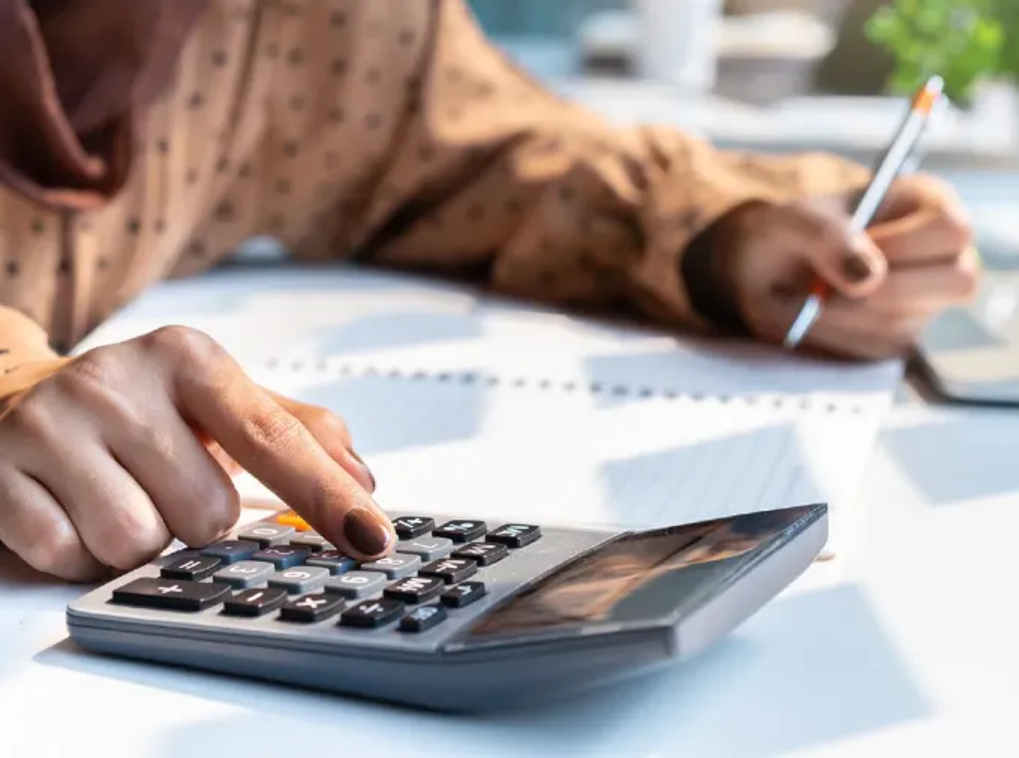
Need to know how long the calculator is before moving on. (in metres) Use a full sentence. In real life, the calculator is about 0.159 m long.
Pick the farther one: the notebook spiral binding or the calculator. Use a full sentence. Of the notebook spiral binding and the calculator, the more distant from the viewpoint is the notebook spiral binding.
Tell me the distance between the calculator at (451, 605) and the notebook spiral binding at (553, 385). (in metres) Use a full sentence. The real-world distance between the calculator at (451, 605) and the notebook spiral binding at (553, 385) is approximately 0.240 m.
